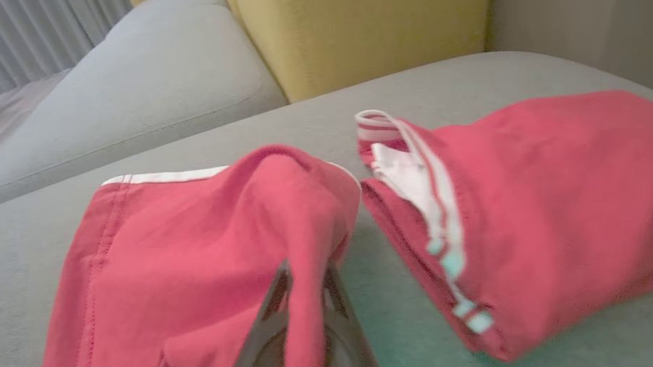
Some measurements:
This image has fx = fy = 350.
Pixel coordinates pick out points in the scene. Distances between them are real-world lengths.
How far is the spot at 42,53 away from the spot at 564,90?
407.1 cm
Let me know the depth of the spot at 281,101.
64.8 cm
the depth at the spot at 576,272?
13.9 cm
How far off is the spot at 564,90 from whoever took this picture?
32.4 cm
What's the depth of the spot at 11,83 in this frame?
311.7 cm
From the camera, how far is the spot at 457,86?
36.9 cm
